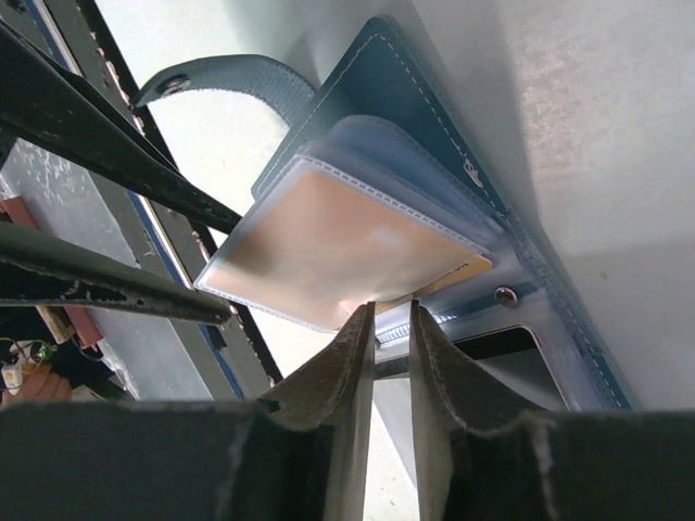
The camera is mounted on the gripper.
Estimate how far the spot at pixel (x=262, y=84) lies from the spot at pixel (x=196, y=384) in the physical scene.
A: 708 millimeters
B: 3283 millimeters
C: 1525 millimeters
D: 329 millimeters

D

Could you estimate how far the spot at pixel (x=64, y=205) is from the camera?
A: 113 millimeters
B: 286 millimeters
C: 455 millimeters
D: 180 millimeters

C

How much larger is the depth of the spot at pixel (x=196, y=384) than that of the spot at pixel (x=332, y=375)?
A: 84 millimeters
B: 43 millimeters
C: 326 millimeters
D: 165 millimeters

C

Am I right that the spot at pixel (x=262, y=84) is closer to the camera than the spot at pixel (x=419, y=161), or not?
A: No
B: Yes

A

I want to know how far the spot at pixel (x=450, y=216) is from the camera.
A: 109 millimeters
B: 76 millimeters
C: 37 millimeters
D: 53 millimeters

A

For the log: distance between the spot at pixel (x=64, y=205) and the spot at pixel (x=332, y=375)?
A: 452 millimeters
B: 82 millimeters
C: 256 millimeters
D: 145 millimeters

A

Report the depth value at the spot at pixel (x=361, y=181).
A: 29 millimeters
B: 55 millimeters
C: 188 millimeters
D: 102 millimeters

D

